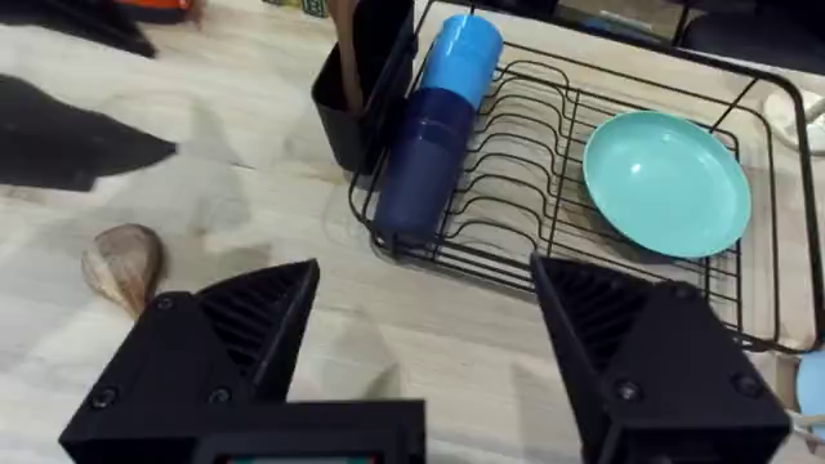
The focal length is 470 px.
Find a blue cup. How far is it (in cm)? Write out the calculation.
Pixel: (462, 58)
Endpoints: (434, 45), (494, 70)
Apparent size = sqrt((494 - 434)^2 + (70 - 45)^2) = 65 px
Real size ≈ 6.9 cm
Depth = focal length * real size / apparent size = 470 * 6.9 / 65 = 49.9 cm
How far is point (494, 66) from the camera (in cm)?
50.6
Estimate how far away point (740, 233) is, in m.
0.466
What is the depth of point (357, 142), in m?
0.421
